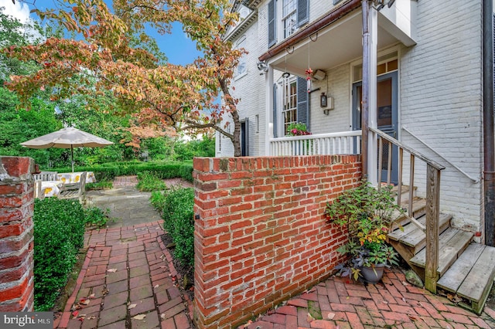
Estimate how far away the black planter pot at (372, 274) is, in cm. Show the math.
Endpoints: (360, 273), (383, 273)
Real size ≈ 26.4 cm
Size in pixels = 383 − 360 = 23 px
Focal length ≈ 220 px
Distance = focal length × real size ÷ size in pixels = 220 × 26.4 ÷ 23 = 252.5 cm
